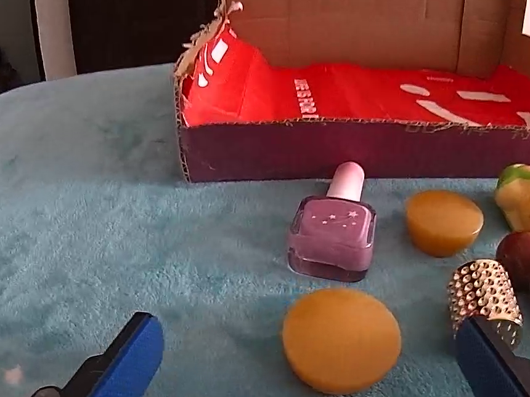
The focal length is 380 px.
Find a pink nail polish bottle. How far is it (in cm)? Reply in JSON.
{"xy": [329, 239], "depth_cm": 14.8}
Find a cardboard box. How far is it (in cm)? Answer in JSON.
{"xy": [309, 9], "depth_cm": 38.3}
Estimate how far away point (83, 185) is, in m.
0.207
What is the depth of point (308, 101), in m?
0.321
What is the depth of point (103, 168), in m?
0.224
